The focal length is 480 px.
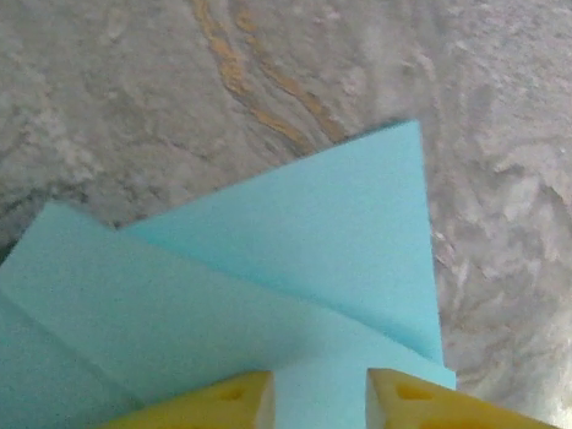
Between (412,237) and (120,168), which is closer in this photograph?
(120,168)

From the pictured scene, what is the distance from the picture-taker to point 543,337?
0.723 feet

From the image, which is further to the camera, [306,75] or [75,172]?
[306,75]

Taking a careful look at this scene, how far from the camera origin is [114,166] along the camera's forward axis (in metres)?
0.067

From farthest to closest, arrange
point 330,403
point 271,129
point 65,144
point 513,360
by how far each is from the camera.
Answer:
1. point 513,360
2. point 330,403
3. point 271,129
4. point 65,144

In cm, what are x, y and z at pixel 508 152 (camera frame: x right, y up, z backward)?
(6.8, 1.9, -14.3)

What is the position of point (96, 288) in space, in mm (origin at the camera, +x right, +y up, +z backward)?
(-26, -10, -68)

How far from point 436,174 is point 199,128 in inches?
2.72

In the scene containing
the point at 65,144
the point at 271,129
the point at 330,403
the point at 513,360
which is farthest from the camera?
the point at 513,360

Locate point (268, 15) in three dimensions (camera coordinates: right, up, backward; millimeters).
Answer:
(-3, 31, -75)

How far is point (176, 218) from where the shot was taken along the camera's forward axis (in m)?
0.075

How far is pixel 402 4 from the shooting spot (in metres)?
0.094

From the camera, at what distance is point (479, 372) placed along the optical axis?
0.178 m

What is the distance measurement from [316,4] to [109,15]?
3.5 cm

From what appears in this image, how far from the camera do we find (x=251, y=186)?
0.271 ft

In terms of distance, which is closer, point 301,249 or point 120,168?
point 120,168

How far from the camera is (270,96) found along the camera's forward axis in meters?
0.080

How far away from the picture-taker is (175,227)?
7.5 centimetres

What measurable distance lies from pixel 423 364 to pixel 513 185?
64mm

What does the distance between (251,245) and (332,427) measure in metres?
0.055

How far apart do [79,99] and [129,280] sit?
1.02 inches

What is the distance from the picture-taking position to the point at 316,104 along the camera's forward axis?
0.285 feet

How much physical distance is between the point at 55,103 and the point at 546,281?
0.204m
